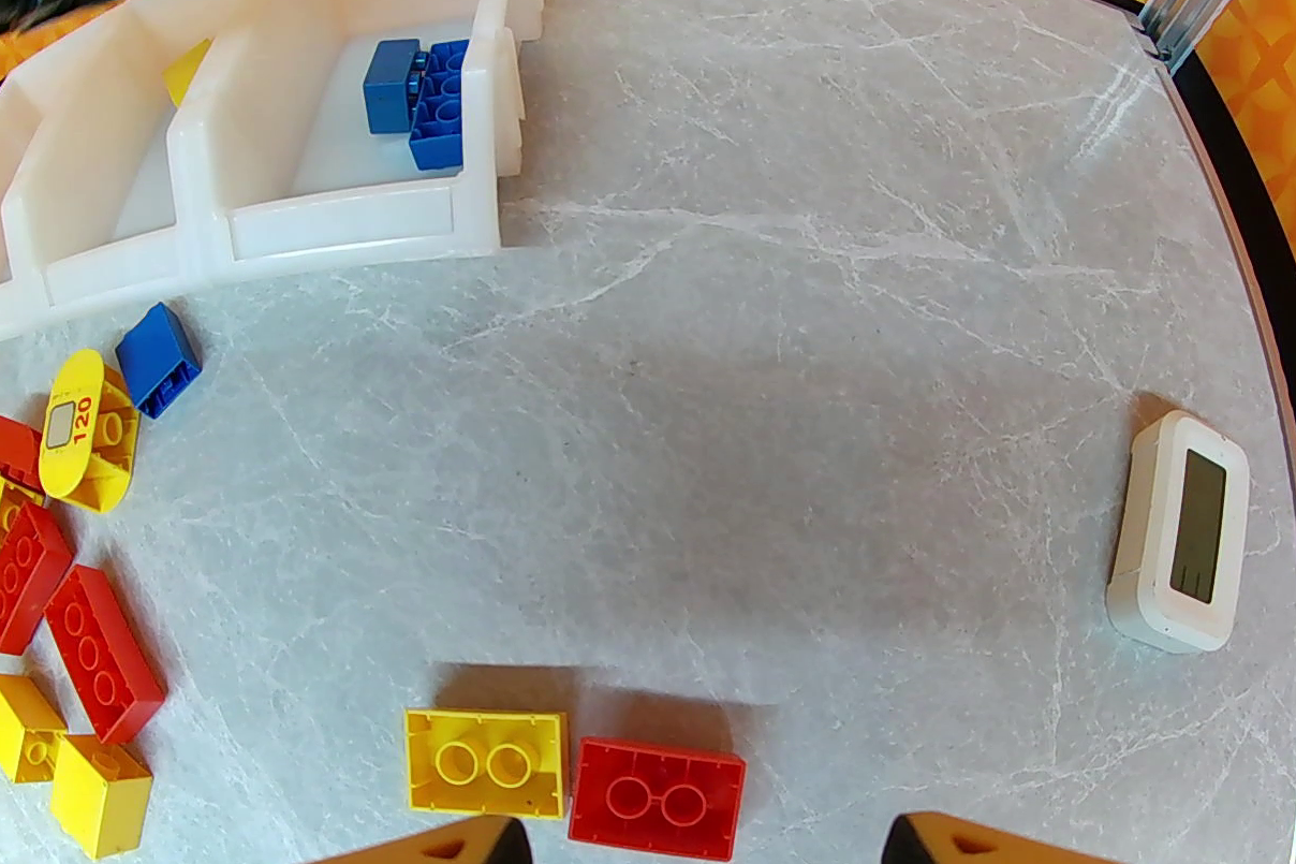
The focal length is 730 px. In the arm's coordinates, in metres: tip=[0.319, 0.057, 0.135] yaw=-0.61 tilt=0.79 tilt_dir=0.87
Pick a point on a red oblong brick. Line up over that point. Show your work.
Red oblong brick: at (657, 800)
Where the gripper would land: (664, 761)
Gap right in the image ≈ -0.003 m
Gap up in the image ≈ -0.012 m
Image right, in the arm's axes = (cos(yaw), sin(yaw)) = (cos(-0.61), sin(-0.61)) = (0.820, -0.573)
Image up, in the arm's axes = (-sin(yaw), cos(yaw)) = (0.573, 0.820)
Move = gap right × image right + gap up × image up = -0.003 × (0.820, -0.573) + (-0.012) × (0.573, 0.820) = (-0.009, -0.008) m
Goal = tip + move = (0.319, 0.057) + (-0.009, -0.008) = (0.310, 0.049) m
Distance to move = √((-0.009)² + (-0.008)²) = 0.012 m
Lined up already (within 0.02 m)? 0.012 < 0.02, so yes
